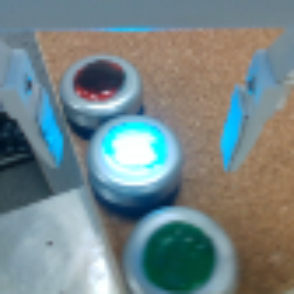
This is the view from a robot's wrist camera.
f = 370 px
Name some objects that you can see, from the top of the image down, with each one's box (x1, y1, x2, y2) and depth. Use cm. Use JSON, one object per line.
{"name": "red push button", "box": [74, 60, 126, 102], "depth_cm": 29.4}
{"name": "black keyboard", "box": [0, 112, 32, 168], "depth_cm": 173.8}
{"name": "glowing blue push button", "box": [88, 116, 182, 210], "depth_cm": 24.6}
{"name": "green push button", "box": [144, 220, 217, 294], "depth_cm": 21.3}

